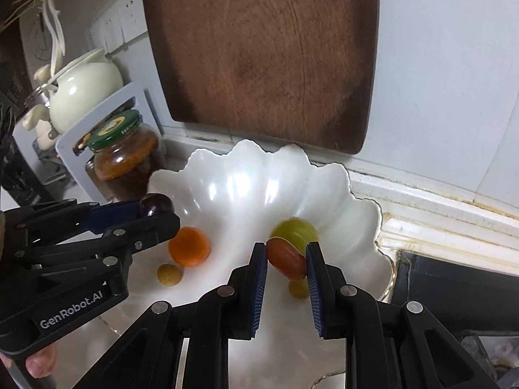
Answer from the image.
Operator: A point one quarter of the way from the green fruit seen at (297, 231) toward the orange seen at (189, 247) lies on which side of the green fruit seen at (297, 231), left or right?
[A] left [B] right
Robot: A
Operator: If a depth map placed the orange seen at (189, 247) at the distance where the reddish-brown oval fruit seen at (287, 260) really is, would the mapped distance for the orange seen at (189, 247) be too low or too high?
[A] too low [B] too high
Robot: A
Operator: Which direction word would guide someone correctly about where the orange seen at (189, 247) is relative to the reddish-brown oval fruit seen at (287, 260), right or left?
[A] right [B] left
Robot: B
Operator: A time-of-flight sensor at the camera times light round trips. Which gives the longer round trip: the green fruit seen at (297, 231) or the reddish-brown oval fruit seen at (287, 260)?
[A] the green fruit [B] the reddish-brown oval fruit
Robot: A
